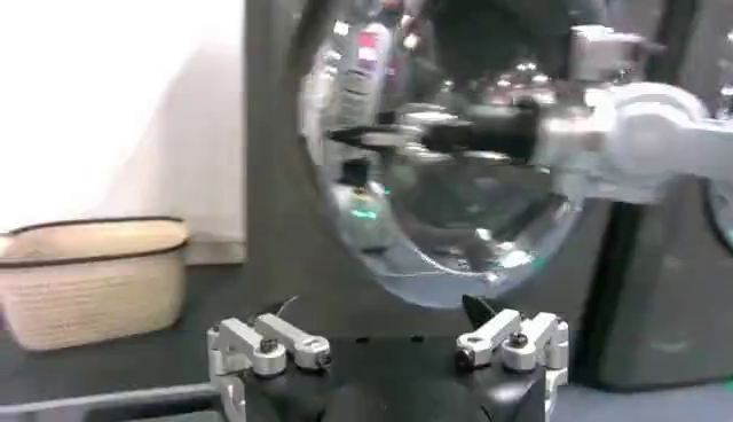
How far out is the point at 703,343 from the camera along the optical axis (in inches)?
32.44

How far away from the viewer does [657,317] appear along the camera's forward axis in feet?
2.584

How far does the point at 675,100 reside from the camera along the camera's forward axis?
0.379 metres

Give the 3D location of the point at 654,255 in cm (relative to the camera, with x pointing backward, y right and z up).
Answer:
(-75.2, 57.6, -7.9)

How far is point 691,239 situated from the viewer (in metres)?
0.746

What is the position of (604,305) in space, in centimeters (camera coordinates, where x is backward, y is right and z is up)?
(-81.2, 51.2, -19.4)

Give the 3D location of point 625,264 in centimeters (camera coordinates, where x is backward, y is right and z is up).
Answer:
(-77.0, 53.0, -9.9)

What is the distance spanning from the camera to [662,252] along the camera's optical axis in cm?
75.0

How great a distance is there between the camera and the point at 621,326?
798 mm

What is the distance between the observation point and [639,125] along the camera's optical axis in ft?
1.237

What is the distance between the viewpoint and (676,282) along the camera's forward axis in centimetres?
77.1

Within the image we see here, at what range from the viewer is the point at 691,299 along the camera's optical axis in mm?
787

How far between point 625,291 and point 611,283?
0.100 feet
